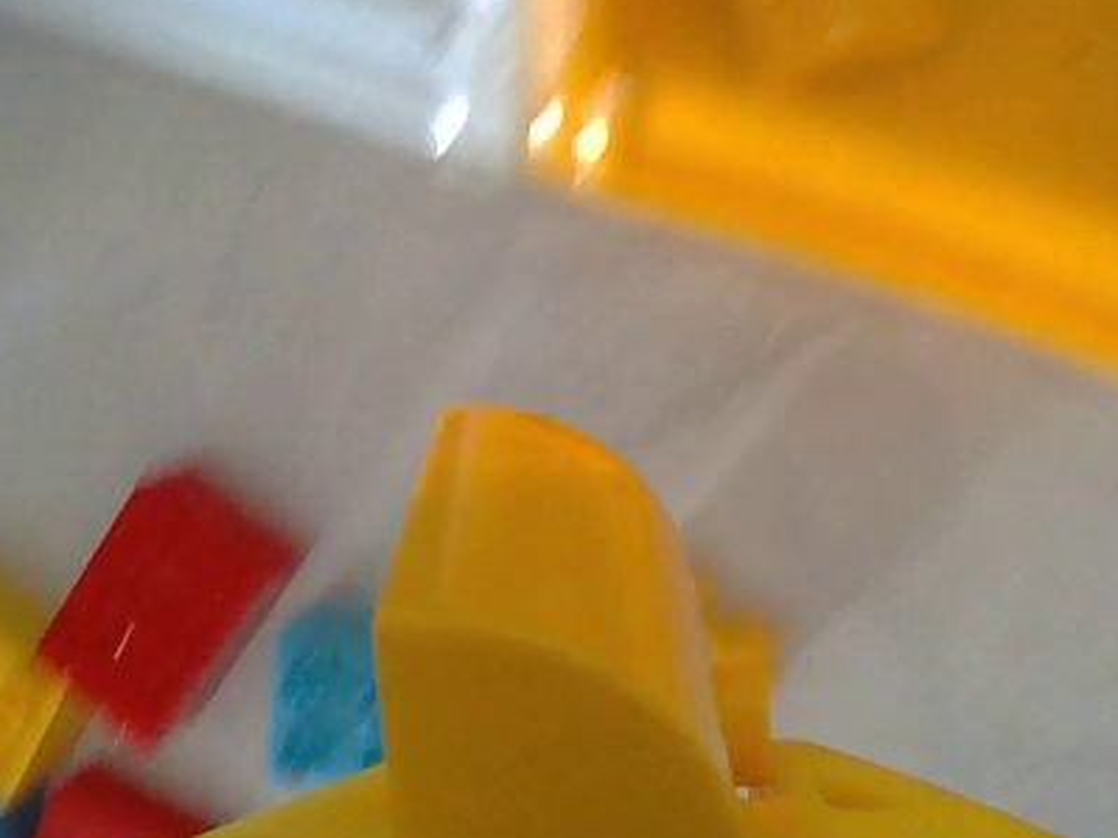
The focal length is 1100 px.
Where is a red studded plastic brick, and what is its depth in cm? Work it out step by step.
Pixel: (186, 570)
Edges: (89, 700), (236, 502)
Span in the image = √((236 - 89)² + (700 - 502)²) = 247 px
Physical span ≈ 4.9 cm
Distance = focal length · physical span / span in the image = 1100 · 4.9 / 247 = 21.8 cm
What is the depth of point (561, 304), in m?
0.211
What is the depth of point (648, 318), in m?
0.208
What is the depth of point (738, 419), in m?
0.207
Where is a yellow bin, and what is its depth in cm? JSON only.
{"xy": [1082, 29], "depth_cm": 18.5}
